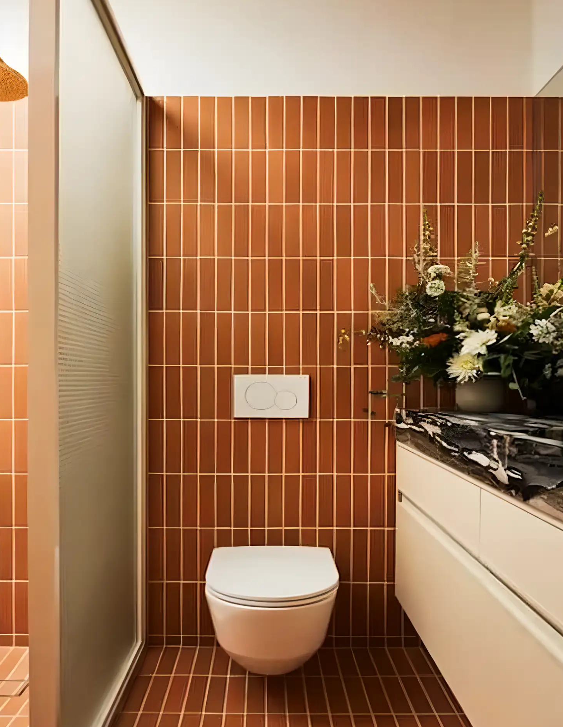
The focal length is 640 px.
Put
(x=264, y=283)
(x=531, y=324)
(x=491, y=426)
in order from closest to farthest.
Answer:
1. (x=491, y=426)
2. (x=531, y=324)
3. (x=264, y=283)

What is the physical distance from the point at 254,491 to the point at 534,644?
1.32 metres

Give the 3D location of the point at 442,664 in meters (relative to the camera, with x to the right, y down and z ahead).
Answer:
(0.42, 0.78, 1.65)

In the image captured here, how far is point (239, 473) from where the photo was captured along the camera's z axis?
2.29m

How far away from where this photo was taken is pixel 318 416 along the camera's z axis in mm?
2292

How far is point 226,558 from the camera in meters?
2.00

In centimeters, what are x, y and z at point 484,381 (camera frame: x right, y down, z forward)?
(65, 6, 203)

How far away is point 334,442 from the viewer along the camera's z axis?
229cm

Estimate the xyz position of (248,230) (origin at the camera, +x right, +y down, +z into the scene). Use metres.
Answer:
(-0.12, -0.48, 2.29)

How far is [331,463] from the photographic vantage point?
7.53 ft

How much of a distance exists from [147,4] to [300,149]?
0.77 m

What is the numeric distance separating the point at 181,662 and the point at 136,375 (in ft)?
3.24

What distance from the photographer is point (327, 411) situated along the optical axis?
229 centimetres

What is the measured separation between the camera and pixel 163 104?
229 centimetres

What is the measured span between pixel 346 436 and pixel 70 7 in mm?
1545

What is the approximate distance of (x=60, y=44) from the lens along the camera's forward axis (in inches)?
55.3

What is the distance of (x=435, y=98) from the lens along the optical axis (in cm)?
230

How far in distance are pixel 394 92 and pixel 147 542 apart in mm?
1861

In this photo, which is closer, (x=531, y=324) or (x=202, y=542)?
(x=531, y=324)

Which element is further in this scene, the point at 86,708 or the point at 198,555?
the point at 198,555

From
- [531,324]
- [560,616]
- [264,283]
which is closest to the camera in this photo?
[560,616]

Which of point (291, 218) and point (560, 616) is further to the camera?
point (291, 218)

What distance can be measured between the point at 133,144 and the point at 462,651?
1818mm
